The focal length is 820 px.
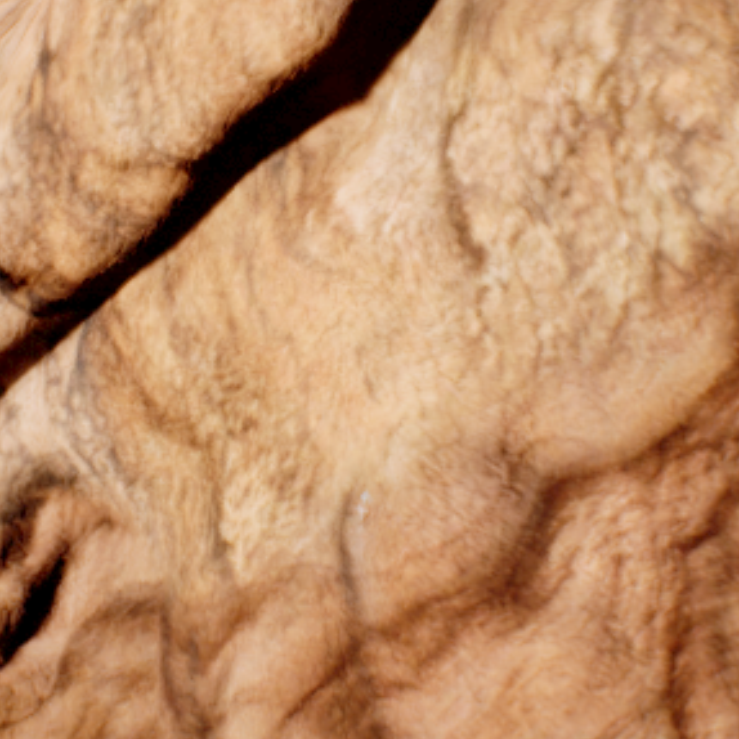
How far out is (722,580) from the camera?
20.4ft

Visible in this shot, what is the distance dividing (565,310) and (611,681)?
2627 millimetres

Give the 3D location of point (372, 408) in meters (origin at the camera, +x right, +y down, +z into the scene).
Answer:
(-0.01, 0.26, 6.40)

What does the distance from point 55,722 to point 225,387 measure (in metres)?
4.02

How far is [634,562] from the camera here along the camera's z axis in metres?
6.37

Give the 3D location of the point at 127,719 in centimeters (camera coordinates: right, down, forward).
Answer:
(-232, 323, 805)

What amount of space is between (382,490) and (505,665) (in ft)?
4.75

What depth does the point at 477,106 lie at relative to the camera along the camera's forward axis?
6.03m

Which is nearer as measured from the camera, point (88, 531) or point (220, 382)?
point (220, 382)

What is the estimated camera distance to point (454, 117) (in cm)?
614

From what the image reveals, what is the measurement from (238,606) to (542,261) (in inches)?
141

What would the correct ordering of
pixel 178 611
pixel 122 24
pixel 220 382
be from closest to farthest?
pixel 122 24 < pixel 220 382 < pixel 178 611

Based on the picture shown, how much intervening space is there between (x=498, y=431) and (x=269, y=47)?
3294 mm

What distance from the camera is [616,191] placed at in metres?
5.96

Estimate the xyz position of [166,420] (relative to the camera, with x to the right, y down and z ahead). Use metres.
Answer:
(-1.71, 0.40, 6.82)

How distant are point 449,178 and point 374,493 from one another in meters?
2.41

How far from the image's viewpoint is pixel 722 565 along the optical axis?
243 inches

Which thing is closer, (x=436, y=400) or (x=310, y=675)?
(x=436, y=400)

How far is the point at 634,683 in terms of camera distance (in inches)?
252

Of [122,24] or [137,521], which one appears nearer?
[122,24]

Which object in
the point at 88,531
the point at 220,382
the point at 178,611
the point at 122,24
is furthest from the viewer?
the point at 88,531

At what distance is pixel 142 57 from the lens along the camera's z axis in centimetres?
578

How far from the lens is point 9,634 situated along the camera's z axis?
7.59 m
